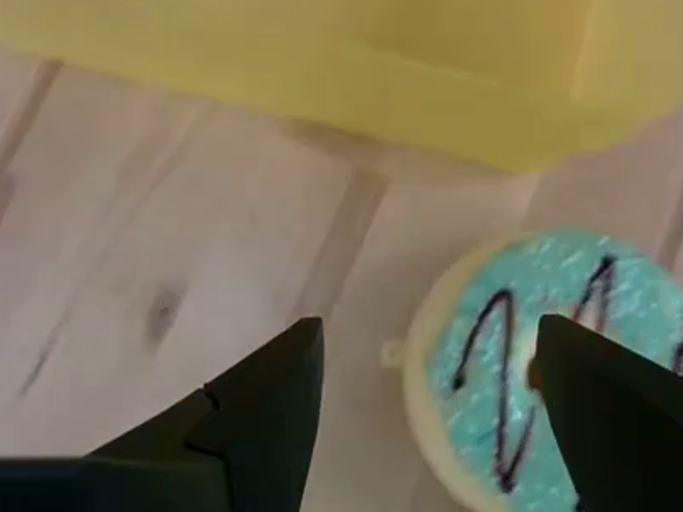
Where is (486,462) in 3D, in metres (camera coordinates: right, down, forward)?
(0.036, 0.051, 0.132)

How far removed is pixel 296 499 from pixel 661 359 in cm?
10.0

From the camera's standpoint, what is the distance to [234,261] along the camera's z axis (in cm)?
17.5

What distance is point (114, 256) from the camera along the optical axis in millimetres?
178

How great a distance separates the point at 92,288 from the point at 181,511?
0.142 meters

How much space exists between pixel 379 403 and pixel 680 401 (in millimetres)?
107

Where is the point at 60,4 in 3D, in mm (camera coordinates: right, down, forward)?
(-69, -62, 140)

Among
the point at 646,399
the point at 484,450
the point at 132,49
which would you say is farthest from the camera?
the point at 132,49

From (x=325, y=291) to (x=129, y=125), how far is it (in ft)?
0.276

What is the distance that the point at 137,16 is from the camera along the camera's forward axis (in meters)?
0.134

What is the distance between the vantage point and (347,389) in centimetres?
16.6

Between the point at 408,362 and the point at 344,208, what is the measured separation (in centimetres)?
5.4

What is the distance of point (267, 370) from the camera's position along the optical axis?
81mm

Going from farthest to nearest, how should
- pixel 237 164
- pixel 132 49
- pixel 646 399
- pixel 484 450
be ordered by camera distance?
pixel 237 164 > pixel 132 49 > pixel 484 450 > pixel 646 399

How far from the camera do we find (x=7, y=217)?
182 mm

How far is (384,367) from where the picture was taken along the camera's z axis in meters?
0.166

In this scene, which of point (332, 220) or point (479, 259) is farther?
point (332, 220)

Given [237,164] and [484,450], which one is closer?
[484,450]

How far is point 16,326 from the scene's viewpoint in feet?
0.580

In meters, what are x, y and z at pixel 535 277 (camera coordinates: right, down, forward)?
(0.050, 0.006, 0.138)

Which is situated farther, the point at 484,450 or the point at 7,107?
the point at 7,107

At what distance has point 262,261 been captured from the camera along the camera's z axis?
0.571 feet

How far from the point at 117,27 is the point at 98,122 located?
4.7cm
